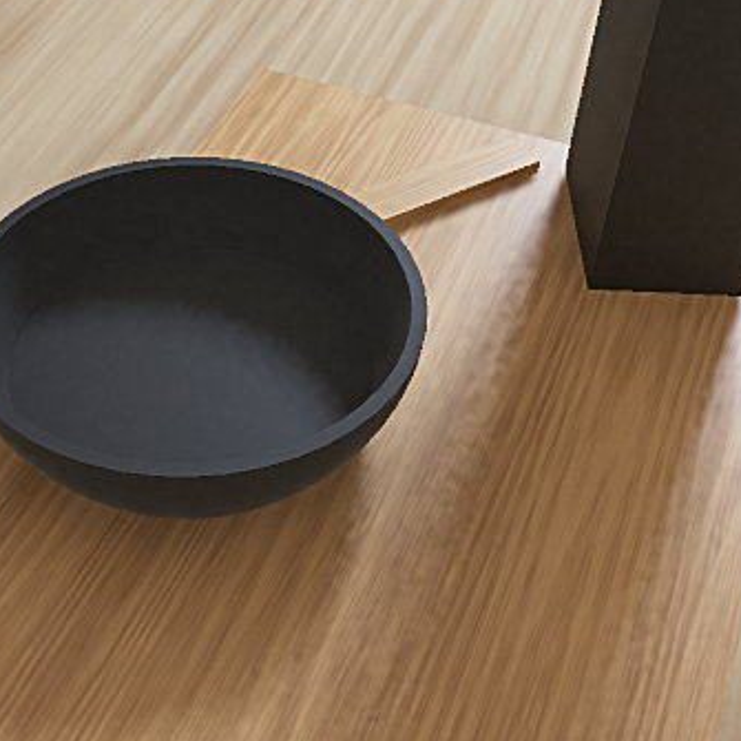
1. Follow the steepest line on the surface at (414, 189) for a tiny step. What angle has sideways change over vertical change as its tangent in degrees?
approximately 90 deg
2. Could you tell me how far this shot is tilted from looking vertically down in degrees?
approximately 45 deg
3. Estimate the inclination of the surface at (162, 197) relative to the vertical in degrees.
approximately 15 deg
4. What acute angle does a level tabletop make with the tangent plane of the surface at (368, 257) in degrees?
approximately 76 deg
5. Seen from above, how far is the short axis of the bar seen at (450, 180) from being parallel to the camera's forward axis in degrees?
approximately 34 deg
